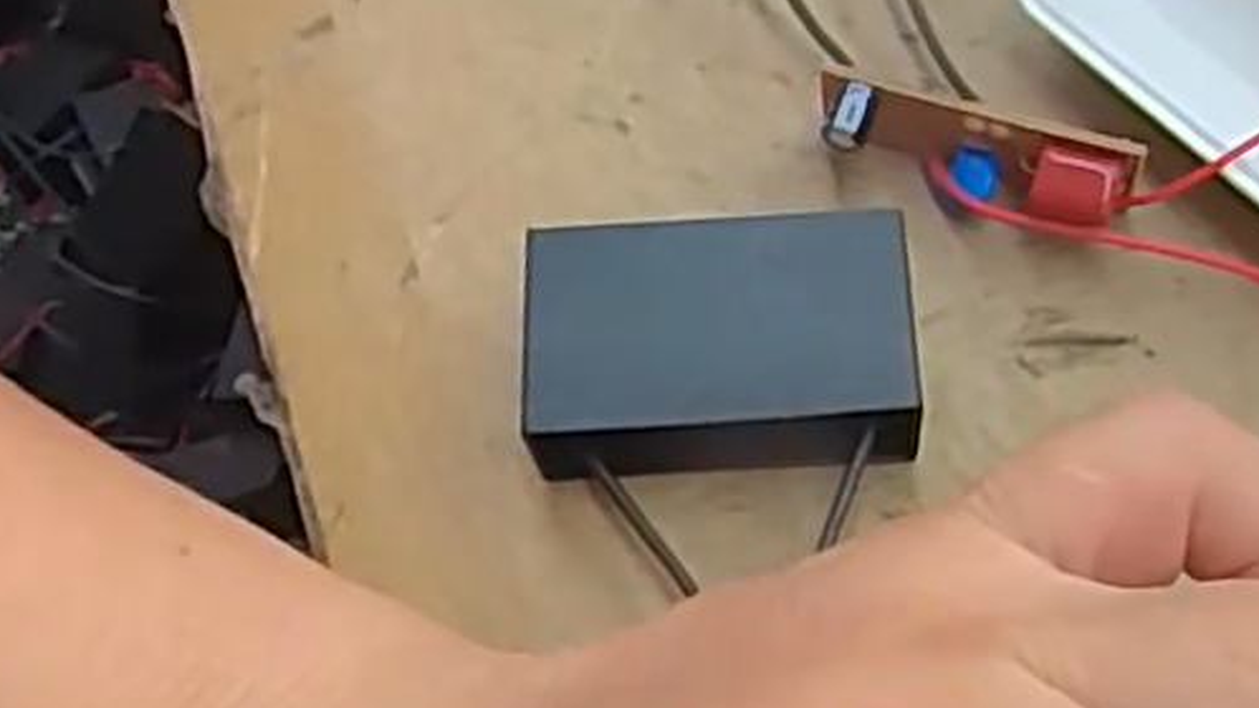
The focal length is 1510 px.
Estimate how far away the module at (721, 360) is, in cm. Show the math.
Edges: (521, 360), (917, 337)
Real span ~ 5.1 cm
Span in pixels = sqrt((917 - 521)**2 + (360 - 337)**2) = 397 px
Distance = focal length * real span / span in pixels = 1510 * 5.1 / 397 = 19.4 cm
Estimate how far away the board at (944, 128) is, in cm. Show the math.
Edges: (822, 114), (1135, 189)
Real span ~ 4.4 cm
Span in pixels = sqrt((1135 - 822)**2 + (189 - 114)**2) = 322 px
Distance = focal length * real span / span in pixels = 1510 * 4.4 / 322 = 20.6 cm
